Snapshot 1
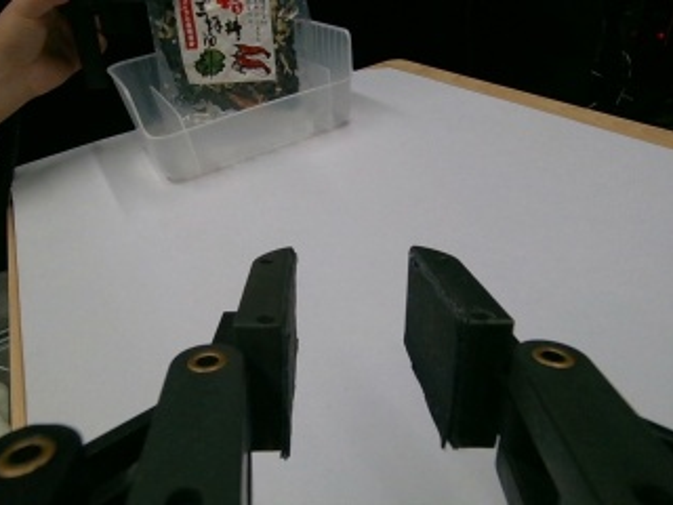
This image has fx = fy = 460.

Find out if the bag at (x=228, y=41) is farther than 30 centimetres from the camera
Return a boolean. true
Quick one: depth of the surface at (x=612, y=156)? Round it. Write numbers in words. forty centimetres
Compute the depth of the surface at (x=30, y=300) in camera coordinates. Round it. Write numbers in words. thirty-two centimetres
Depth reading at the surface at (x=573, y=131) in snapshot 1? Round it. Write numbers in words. forty-four centimetres
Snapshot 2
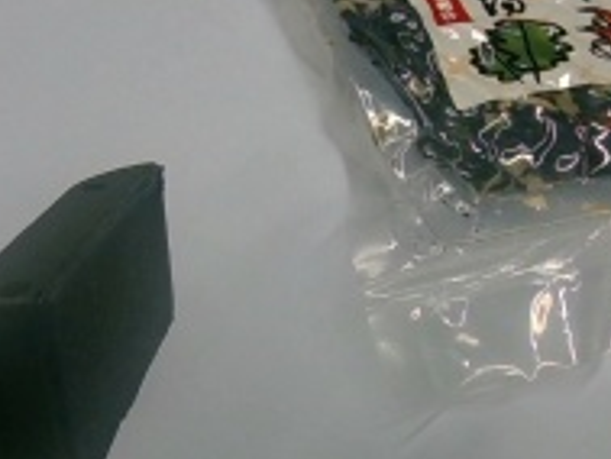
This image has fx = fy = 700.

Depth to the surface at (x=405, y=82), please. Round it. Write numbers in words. twenty-two centimetres
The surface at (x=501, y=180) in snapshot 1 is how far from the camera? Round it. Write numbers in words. thirty-eight centimetres
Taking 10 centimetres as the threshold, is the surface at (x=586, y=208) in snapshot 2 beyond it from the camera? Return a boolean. true
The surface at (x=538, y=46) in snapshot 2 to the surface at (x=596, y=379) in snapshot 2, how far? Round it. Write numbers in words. eleven centimetres
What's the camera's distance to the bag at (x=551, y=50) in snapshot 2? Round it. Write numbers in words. twenty-two centimetres
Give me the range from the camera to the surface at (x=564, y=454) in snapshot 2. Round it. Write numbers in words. fifteen centimetres
